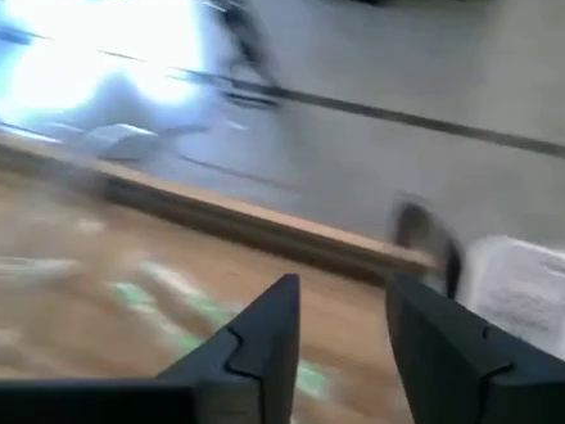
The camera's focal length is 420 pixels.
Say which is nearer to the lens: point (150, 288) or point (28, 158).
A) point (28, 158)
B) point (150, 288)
B
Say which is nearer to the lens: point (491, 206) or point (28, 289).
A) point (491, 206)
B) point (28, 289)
B
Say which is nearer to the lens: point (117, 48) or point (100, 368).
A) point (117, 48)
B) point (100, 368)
B
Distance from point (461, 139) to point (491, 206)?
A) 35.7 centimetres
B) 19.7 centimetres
A
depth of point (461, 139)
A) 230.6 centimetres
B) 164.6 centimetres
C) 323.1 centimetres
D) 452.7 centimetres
B
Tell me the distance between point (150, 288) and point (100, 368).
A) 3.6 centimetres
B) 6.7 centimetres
B
